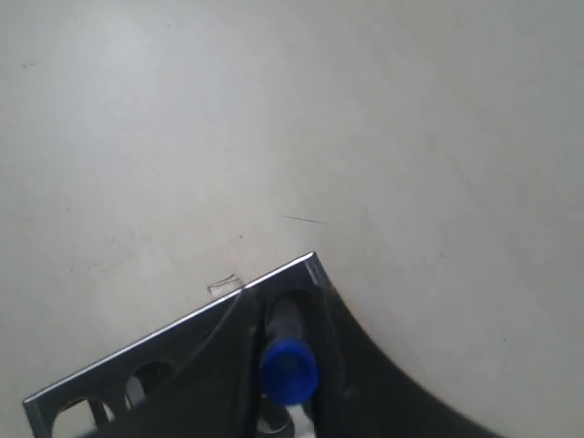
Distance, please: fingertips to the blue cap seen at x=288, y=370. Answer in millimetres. 31
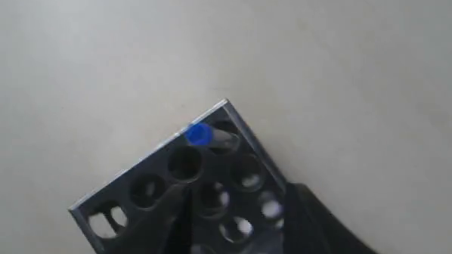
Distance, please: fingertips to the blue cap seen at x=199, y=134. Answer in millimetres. 70
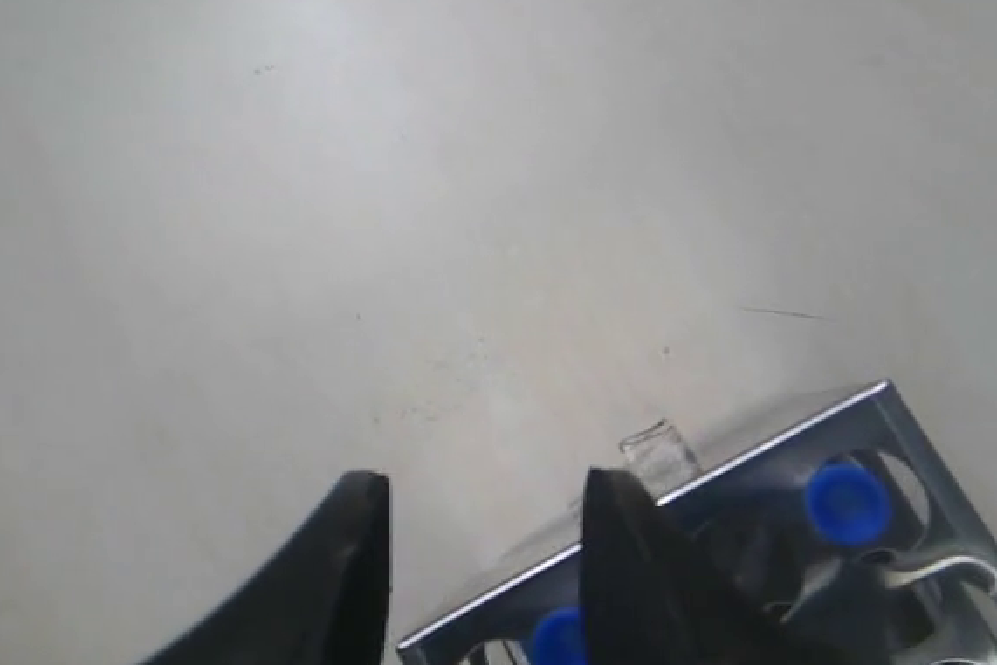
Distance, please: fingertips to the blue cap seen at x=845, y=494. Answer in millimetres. 55
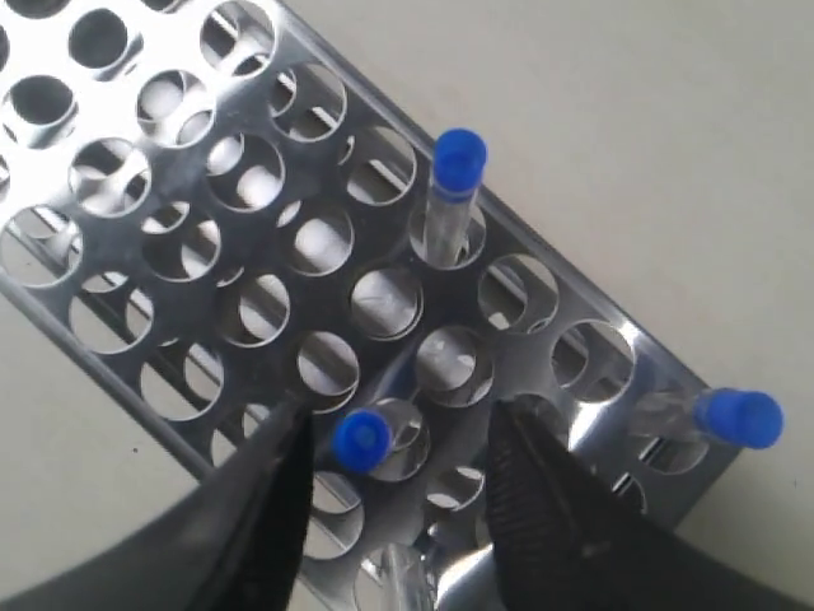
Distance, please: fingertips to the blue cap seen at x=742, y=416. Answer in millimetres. 70
